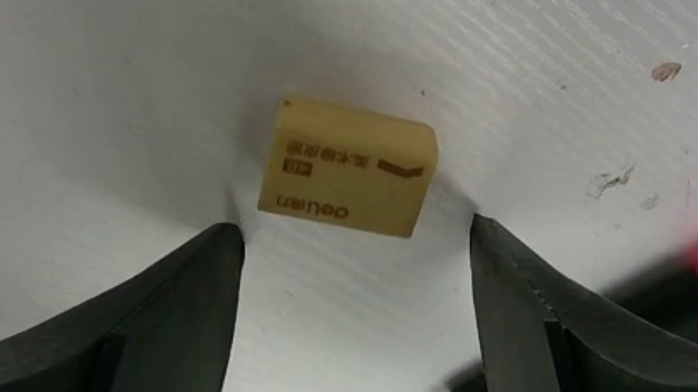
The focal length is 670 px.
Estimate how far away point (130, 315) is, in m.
0.09
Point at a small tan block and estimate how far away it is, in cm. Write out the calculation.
Position in the image: (347, 168)
Edges: (272, 152), (428, 184)
Apparent span = sqrt((428 - 272)^2 + (184 - 152)^2) = 159 px
Physical span: about 3.0 cm
Depth = focal length * physical span / apparent span = 670 * 3.0 / 159 = 12.6 cm
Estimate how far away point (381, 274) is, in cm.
15.8
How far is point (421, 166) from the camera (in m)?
0.13
